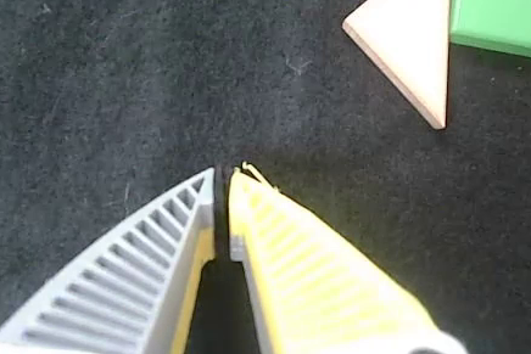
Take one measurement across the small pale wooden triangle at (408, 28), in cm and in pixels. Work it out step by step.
Actual span ≈ 2.6 cm
Edge pixels: (342, 27), (448, 30)
Span in pixels = √((448 − 342)² + (30 − 27)²) = 106 px
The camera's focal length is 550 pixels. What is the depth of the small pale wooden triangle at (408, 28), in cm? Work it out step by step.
Depth = focal length × actual span ÷ span in pixels = 550 × 2.6 ÷ 106 = 13.5 cm
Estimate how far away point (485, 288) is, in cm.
13.5
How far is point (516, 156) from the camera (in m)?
0.138
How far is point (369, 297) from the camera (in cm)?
8.6
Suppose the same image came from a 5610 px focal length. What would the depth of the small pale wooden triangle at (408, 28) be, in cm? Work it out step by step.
Depth = focal length × actual span ÷ span in pixels = 5610 × 2.6 ÷ 106 = 137.6 cm
